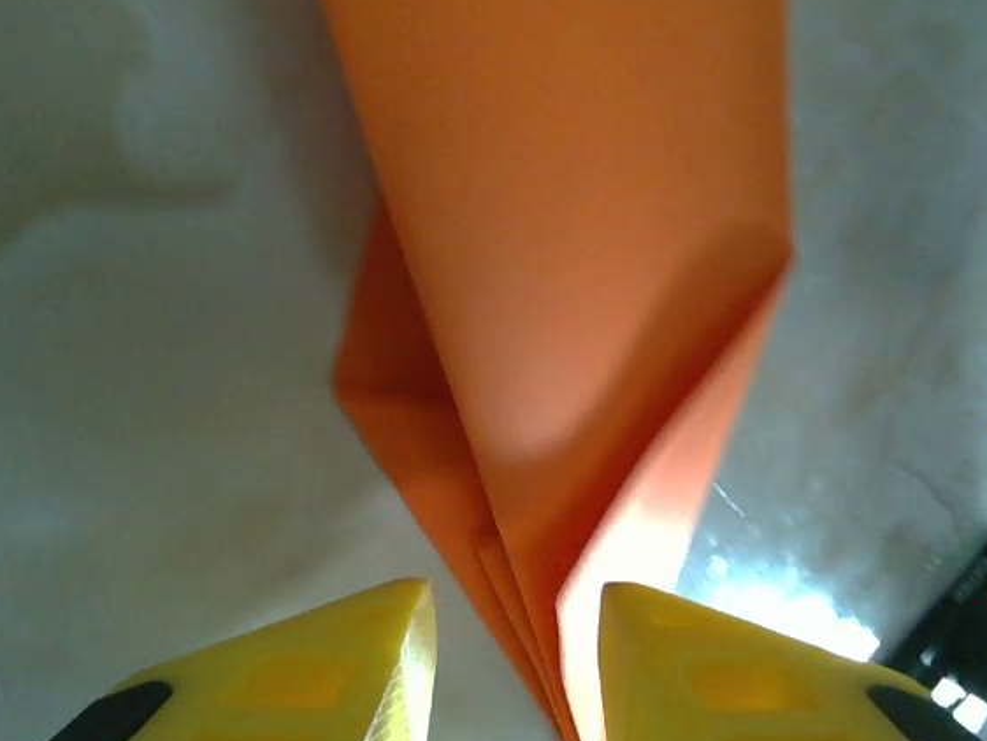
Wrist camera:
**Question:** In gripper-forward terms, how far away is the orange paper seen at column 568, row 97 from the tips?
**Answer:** Around 3.8 centimeters.

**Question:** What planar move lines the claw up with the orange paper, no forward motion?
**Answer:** 0.7 centimeters right, 6.2 centimeters up.

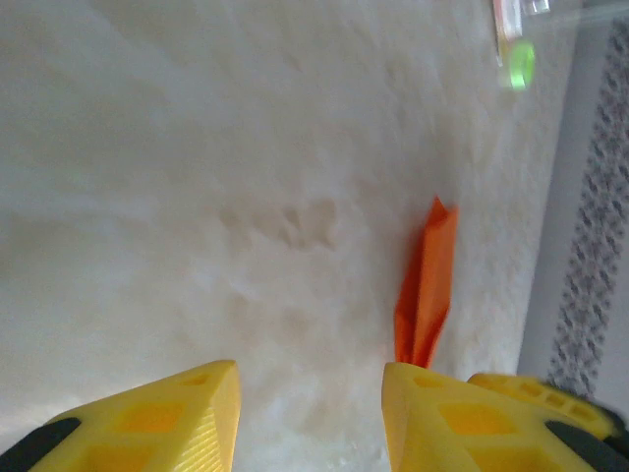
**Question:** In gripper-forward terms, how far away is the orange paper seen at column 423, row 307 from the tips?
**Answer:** Around 17.2 centimeters.

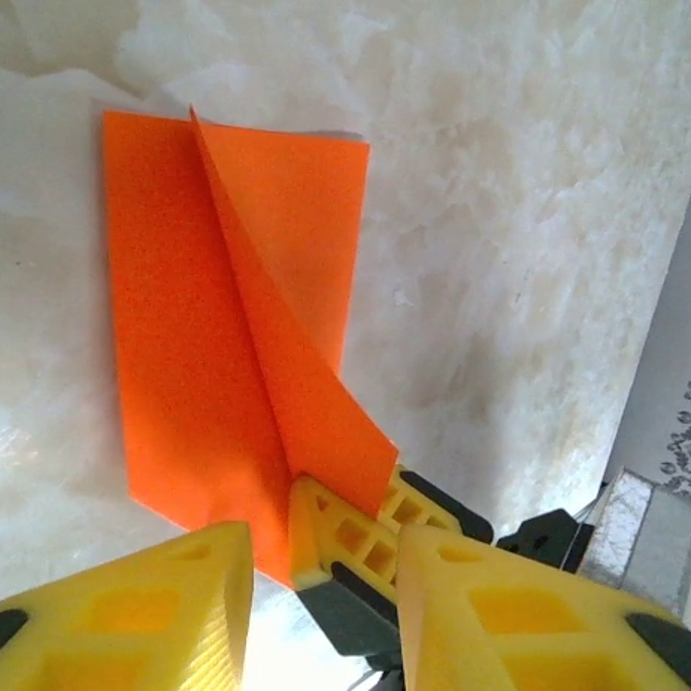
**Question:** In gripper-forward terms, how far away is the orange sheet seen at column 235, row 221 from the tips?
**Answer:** Around 8.8 centimeters.

